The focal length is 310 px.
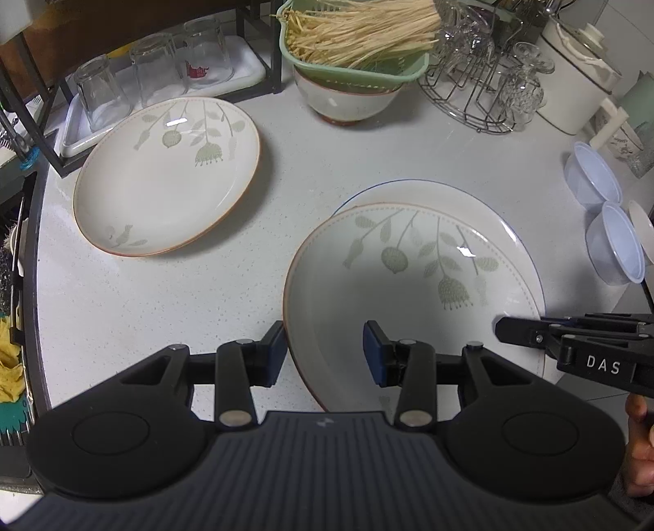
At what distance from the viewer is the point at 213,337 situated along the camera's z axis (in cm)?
20.8

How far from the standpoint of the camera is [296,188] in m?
0.27

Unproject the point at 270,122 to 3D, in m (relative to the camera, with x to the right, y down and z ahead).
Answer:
(-0.061, -0.147, 0.307)

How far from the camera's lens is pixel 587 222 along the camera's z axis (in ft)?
1.04

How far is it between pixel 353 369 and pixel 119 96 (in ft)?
1.31

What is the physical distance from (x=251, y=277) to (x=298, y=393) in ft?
0.31

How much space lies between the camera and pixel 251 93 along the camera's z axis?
31.8cm

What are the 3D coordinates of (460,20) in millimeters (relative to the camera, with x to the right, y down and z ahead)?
(179, -319, 290)

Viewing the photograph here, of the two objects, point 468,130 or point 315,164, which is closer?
point 315,164

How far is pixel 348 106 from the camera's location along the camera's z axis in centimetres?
26.3

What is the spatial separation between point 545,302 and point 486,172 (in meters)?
0.16

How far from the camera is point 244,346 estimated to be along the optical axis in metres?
0.10

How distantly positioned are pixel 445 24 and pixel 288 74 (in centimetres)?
22.8

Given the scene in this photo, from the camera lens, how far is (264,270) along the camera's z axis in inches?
9.26

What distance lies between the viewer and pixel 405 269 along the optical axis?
0.768 ft

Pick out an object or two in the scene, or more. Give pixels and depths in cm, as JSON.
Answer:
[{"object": "speckled bowl", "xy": [348, 100], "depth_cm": 25.4}, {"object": "white counter", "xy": [307, 163], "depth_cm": 28.6}, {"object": "green colander", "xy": [352, 65], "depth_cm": 24.2}]

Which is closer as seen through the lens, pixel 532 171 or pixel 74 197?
pixel 74 197

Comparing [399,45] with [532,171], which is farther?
[532,171]
